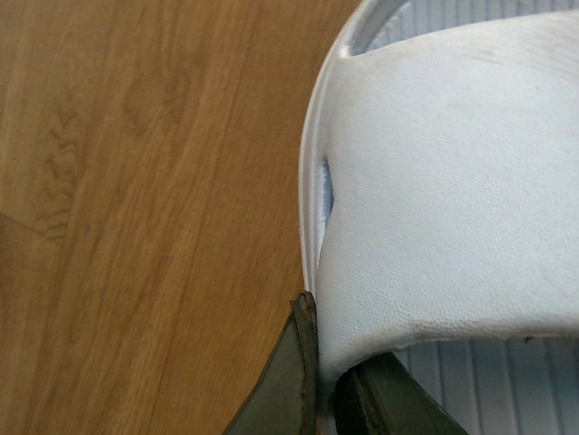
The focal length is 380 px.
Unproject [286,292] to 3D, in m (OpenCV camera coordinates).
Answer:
(-0.001, 0.033, 0.166)

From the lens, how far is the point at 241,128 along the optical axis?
18.3cm

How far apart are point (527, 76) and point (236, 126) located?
131mm

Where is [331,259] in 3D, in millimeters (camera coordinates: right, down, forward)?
(9, 9, 81)

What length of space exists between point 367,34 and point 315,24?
0.145ft

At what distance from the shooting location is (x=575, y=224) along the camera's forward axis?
6.2 cm

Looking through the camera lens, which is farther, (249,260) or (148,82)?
(148,82)

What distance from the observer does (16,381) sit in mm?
264

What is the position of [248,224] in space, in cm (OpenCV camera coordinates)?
(-1.9, 0.3, 17.7)

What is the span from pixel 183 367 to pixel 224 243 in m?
0.069

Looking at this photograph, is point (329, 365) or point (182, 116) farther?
point (182, 116)

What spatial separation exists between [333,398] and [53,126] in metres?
0.269

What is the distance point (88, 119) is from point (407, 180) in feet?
0.760

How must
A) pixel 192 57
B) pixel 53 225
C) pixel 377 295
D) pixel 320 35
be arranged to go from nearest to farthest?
pixel 377 295 < pixel 320 35 < pixel 192 57 < pixel 53 225

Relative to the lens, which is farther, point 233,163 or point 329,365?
point 233,163

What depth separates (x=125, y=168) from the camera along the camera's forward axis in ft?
0.721

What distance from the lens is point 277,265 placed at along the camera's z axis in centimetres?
16.9

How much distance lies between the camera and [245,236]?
0.178m

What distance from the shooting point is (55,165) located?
254 millimetres

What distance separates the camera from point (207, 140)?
0.630 ft

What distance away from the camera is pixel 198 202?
0.632 ft

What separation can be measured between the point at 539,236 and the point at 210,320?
154 mm

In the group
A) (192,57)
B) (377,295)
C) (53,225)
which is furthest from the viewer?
(53,225)
